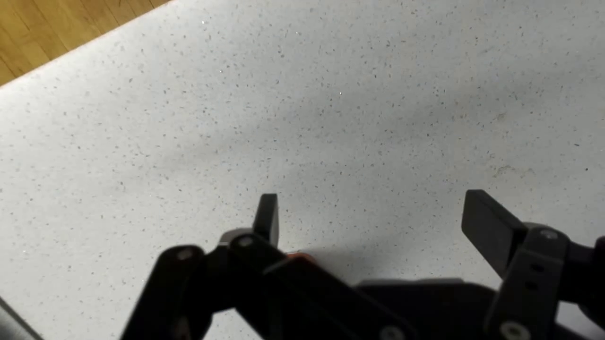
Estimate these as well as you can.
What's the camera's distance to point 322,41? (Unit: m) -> The depth is 0.312 metres.
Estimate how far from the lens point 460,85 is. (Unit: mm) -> It's about 345 millimetres away.
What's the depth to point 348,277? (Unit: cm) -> Around 39.5 centimetres.
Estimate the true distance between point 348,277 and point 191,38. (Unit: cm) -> About 29.6 centimetres, straight-line.
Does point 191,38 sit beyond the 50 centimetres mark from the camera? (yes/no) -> No
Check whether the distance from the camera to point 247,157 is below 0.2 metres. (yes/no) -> No
